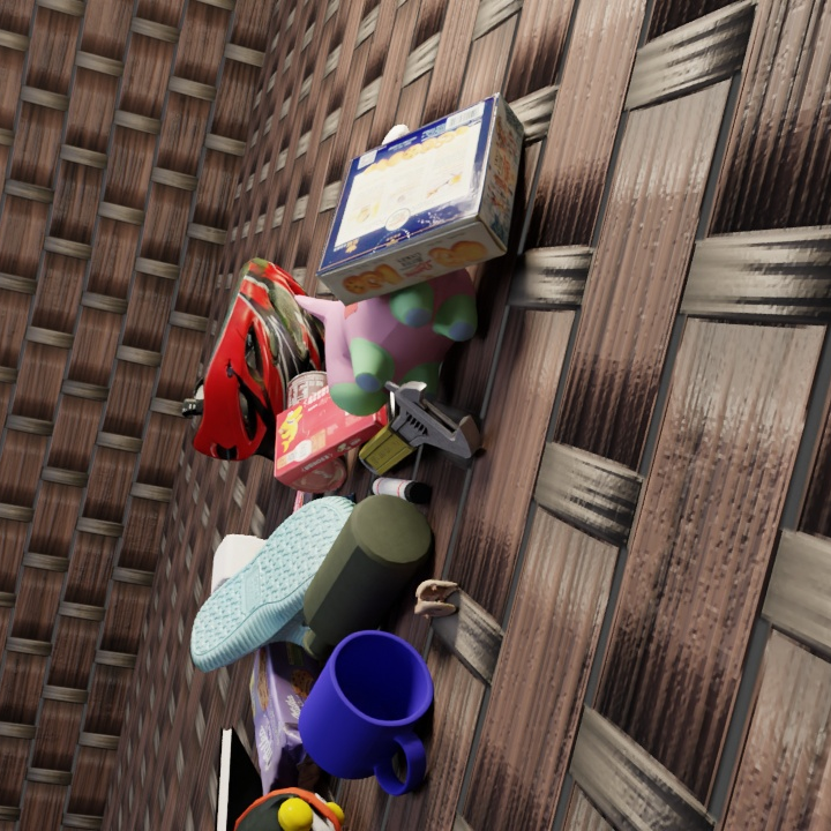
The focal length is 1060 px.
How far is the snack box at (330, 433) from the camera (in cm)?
108.1
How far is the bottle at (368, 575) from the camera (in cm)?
90.4
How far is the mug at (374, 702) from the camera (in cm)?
79.0
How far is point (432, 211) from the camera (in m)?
0.791
